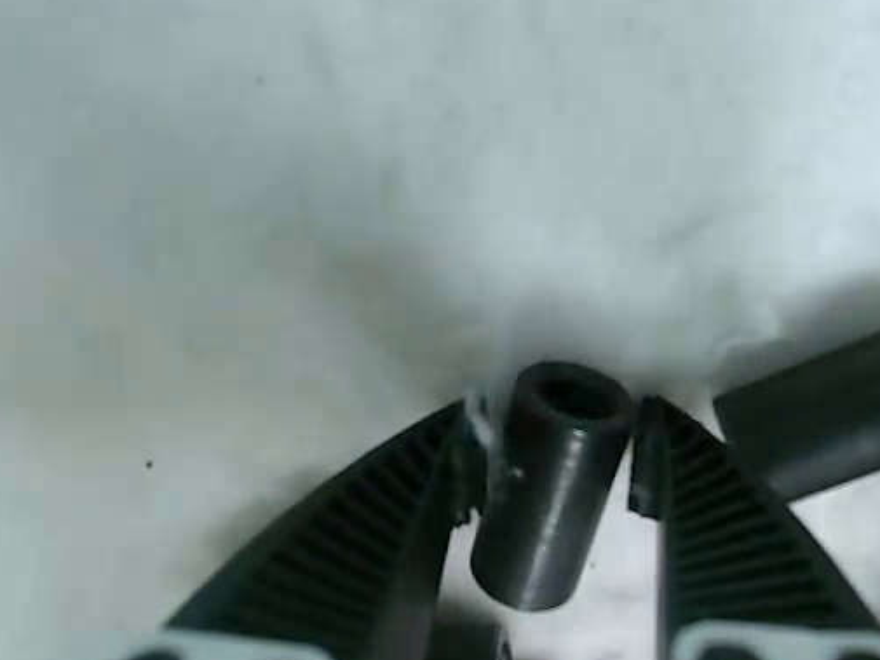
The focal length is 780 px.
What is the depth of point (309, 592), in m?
0.09
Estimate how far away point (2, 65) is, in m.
0.10
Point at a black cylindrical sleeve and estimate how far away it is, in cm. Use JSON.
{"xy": [551, 488], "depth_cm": 11.3}
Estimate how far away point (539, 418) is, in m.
0.11
